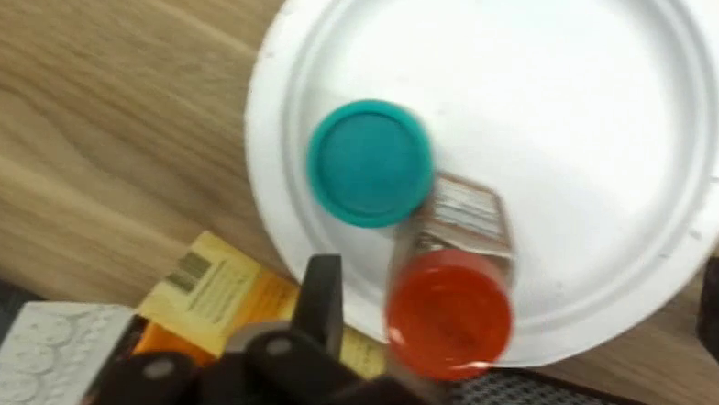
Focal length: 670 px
How far does the camera sit from the reddish-orange bottle near [450, 311] in centimetres? Tell me briefly. It's roughly 21.3 centimetres from the lens.
Estimate depth: the spot at pixel [624, 27]. [centimetres] Tell me briefly. 28.3 centimetres.
Which of the spot at pixel [396, 135] and the spot at pixel [203, 88] is the camera farther from? Tell me briefly. The spot at pixel [203, 88], I'd say.
Which lies at the greater depth: the spot at pixel [12, 18] or the spot at pixel [197, 345]? Tell me briefly. The spot at pixel [12, 18] is the farther one.
how far is it the spot at pixel [396, 135] to the reddish-orange bottle near [450, 311]
[centimetres] Tell me briefly. I get 7.7 centimetres.
The white plate near [569, 81] is how far from the camera in centimetres? Tell me briefly. 29.6 centimetres, roughly.
depth of the spot at pixel [303, 100]
[centimetres] Tell me briefly. About 30.7 centimetres from the camera.
Using depth, how far is the spot at pixel [12, 18] from the white plate near [569, 81] in centimetres? Tell me briefly. approx 25.7 centimetres
